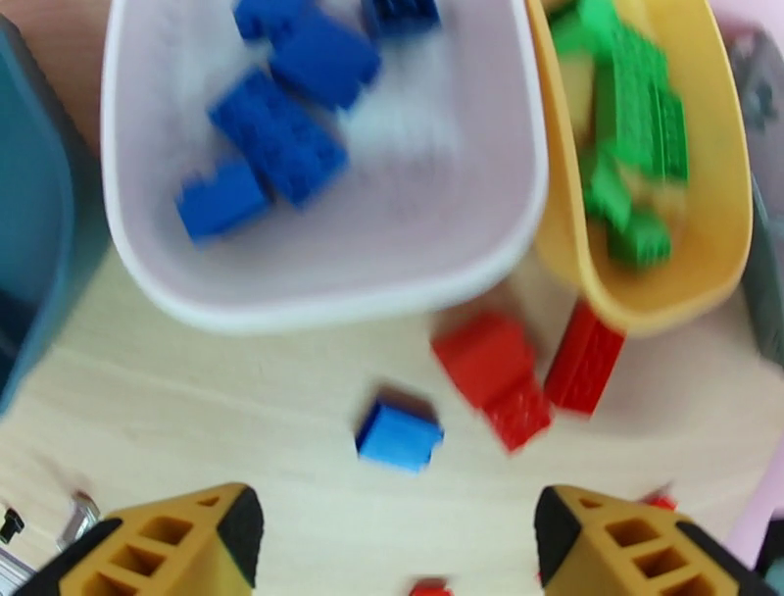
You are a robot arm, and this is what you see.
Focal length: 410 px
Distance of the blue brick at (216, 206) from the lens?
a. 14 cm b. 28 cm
a. 14 cm
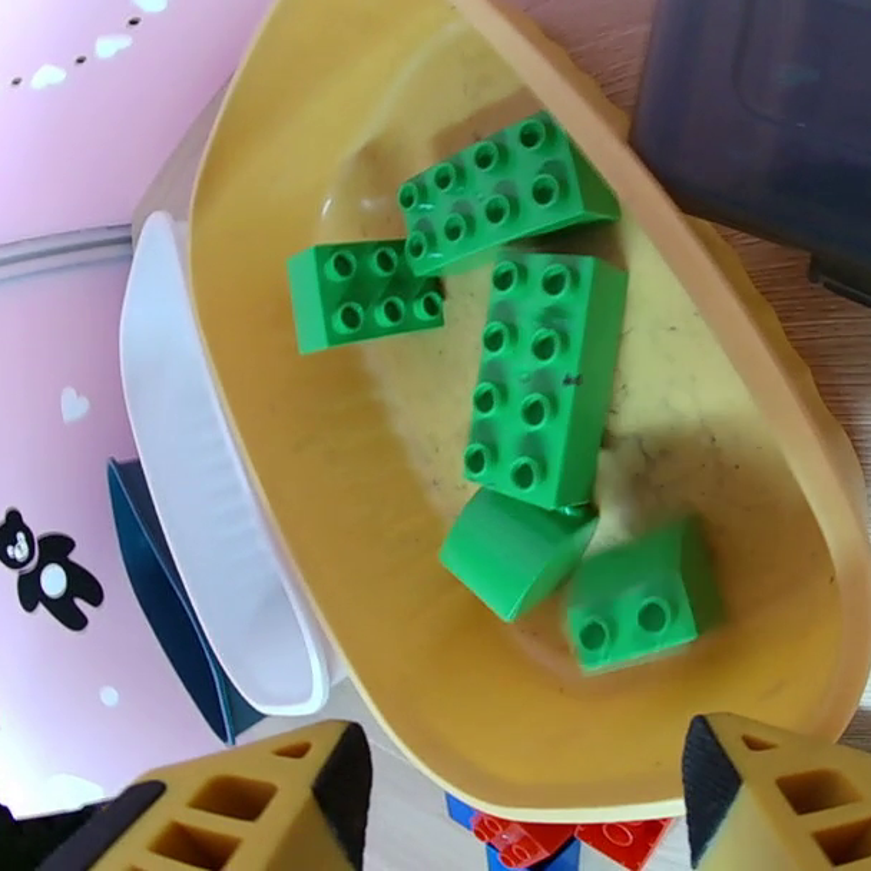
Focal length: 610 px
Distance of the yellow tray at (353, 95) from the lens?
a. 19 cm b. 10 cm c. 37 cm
a. 19 cm
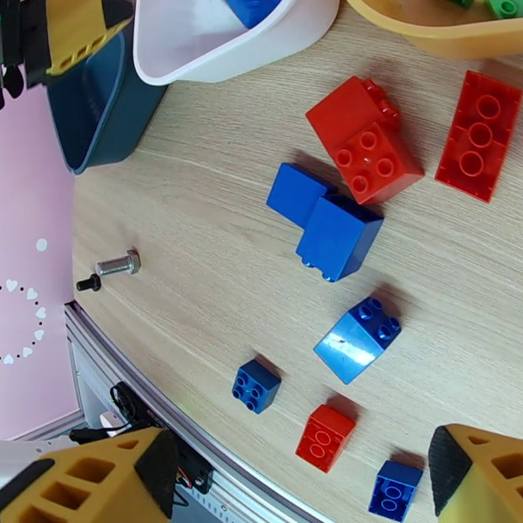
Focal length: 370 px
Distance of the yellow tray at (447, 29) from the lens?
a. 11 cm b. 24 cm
a. 11 cm
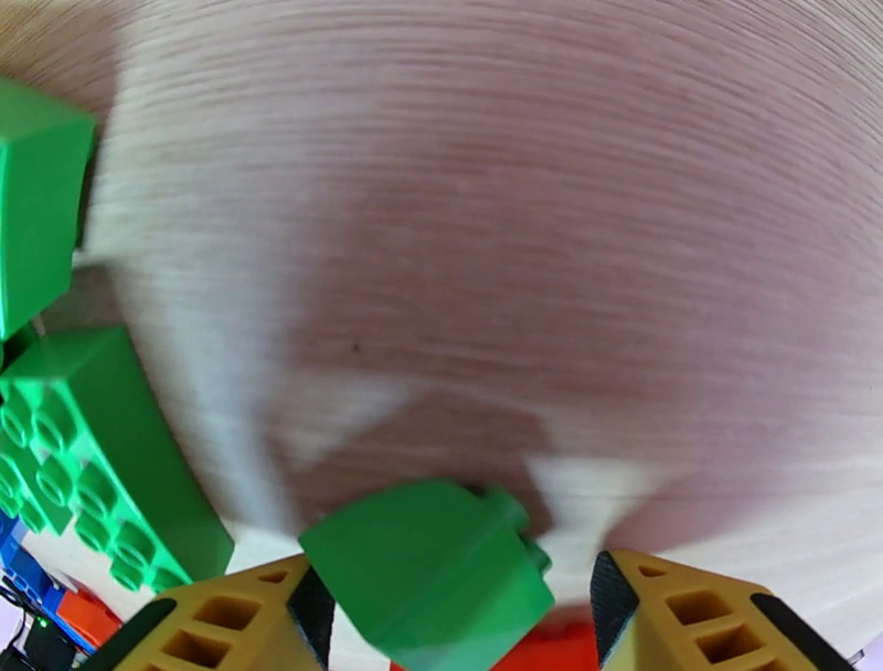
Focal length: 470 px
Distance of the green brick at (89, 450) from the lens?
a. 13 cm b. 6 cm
b. 6 cm
